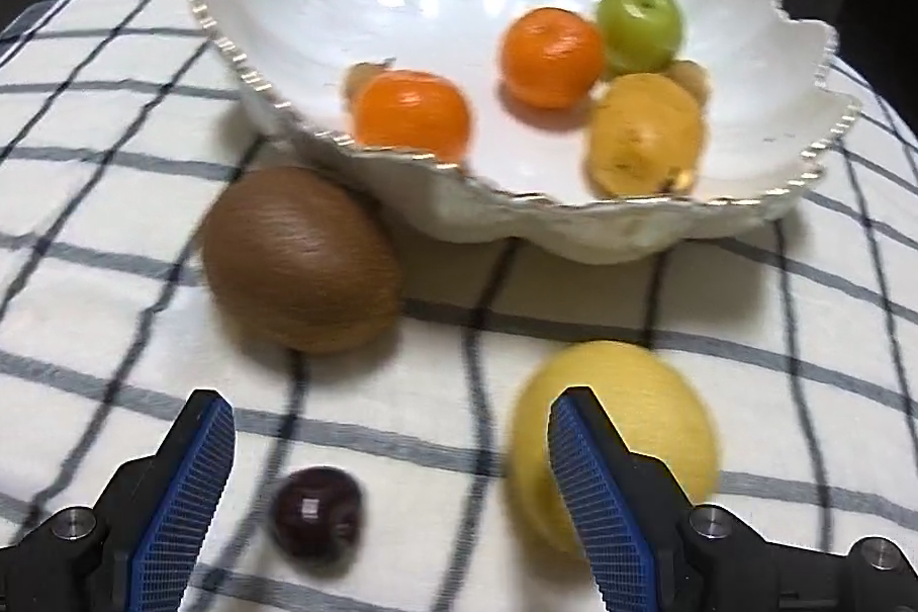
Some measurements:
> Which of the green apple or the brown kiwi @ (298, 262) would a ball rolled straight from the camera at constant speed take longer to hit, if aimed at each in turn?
the green apple
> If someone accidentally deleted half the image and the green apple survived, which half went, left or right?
left
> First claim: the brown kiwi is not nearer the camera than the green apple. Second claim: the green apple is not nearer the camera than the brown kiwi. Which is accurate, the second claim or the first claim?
the second claim
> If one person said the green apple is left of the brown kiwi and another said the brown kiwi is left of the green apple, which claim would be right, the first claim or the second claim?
the second claim
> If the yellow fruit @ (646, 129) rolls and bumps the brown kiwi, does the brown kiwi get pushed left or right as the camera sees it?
left
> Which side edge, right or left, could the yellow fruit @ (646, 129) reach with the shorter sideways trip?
right
